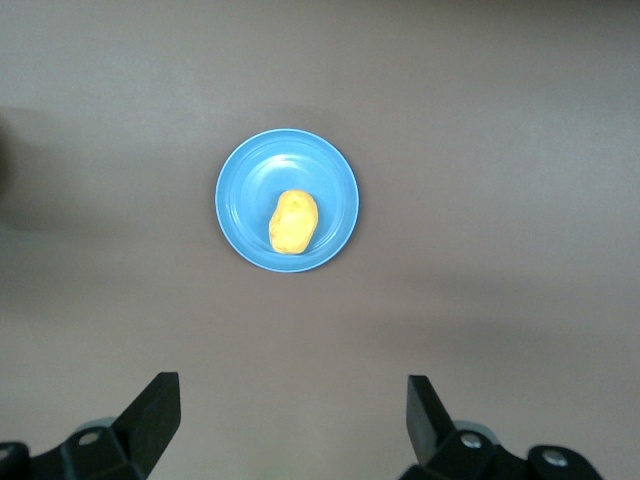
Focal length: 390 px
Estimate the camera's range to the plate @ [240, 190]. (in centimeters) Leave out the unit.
54.2
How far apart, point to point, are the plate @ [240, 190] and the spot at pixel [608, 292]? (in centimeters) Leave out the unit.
55.6
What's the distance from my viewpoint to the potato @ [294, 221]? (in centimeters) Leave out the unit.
51.0
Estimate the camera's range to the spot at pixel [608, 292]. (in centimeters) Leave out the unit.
56.5
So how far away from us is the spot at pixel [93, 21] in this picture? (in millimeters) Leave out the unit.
520
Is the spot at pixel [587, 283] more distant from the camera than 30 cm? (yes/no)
yes
